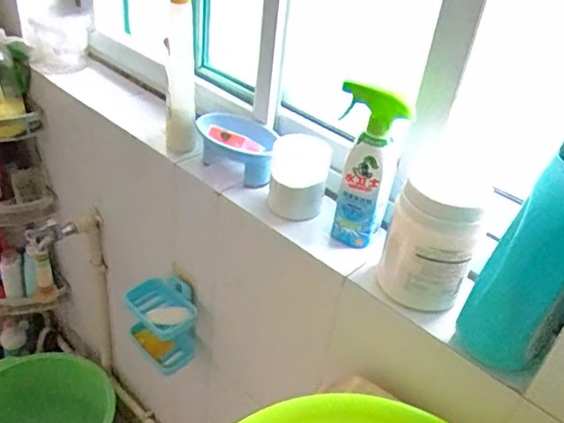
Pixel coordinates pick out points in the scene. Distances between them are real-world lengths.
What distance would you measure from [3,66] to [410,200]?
2.869 ft

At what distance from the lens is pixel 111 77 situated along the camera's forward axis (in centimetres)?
113.4

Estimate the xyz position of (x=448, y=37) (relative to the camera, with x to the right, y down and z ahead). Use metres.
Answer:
(0.204, -0.212, 0.683)

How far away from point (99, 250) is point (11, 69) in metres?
0.41

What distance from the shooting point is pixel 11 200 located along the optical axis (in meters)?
1.27

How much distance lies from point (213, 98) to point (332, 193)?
370mm

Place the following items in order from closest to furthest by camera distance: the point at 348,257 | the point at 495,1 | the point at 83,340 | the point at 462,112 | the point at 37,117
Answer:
1. the point at 495,1
2. the point at 462,112
3. the point at 348,257
4. the point at 37,117
5. the point at 83,340

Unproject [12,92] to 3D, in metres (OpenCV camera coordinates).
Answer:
(-0.565, -0.249, 1.175)

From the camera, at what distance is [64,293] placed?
1.39 meters

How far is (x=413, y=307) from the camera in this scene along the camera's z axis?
69.0cm

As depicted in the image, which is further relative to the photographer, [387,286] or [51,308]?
[51,308]

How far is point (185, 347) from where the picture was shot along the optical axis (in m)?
1.05

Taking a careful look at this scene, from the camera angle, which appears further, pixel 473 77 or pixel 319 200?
pixel 319 200

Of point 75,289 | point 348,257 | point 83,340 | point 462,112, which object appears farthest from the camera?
point 83,340

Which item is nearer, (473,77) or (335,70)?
(473,77)

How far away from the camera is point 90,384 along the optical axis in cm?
137.9

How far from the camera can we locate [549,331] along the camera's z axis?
0.59m

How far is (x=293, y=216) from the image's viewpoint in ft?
2.78

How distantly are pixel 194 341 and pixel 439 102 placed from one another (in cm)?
62.4

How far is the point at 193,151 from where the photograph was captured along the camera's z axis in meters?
0.94

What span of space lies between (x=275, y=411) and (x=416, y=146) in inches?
15.20

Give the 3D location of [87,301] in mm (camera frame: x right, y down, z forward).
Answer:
(-479, 223, 1379)

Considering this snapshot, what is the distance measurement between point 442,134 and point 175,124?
0.42 metres
